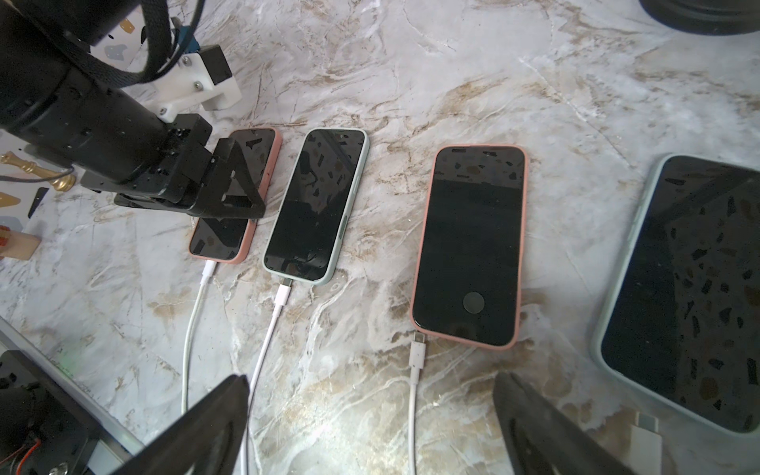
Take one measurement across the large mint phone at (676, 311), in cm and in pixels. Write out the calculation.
Real size ≈ 14.8 cm
Edges: (676, 155), (676, 408)
Apparent size = 408 - 155 = 253 px
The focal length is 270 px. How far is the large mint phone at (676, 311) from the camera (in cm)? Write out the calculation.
Distance = focal length · real size / apparent size = 270 · 14.8 / 253 = 15.8 cm
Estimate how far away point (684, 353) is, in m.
0.149
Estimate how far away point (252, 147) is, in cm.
30.2
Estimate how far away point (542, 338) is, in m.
0.179
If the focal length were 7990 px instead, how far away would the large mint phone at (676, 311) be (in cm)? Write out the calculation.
Distance = focal length · real size / apparent size = 7990 · 14.8 / 253 = 467.4 cm
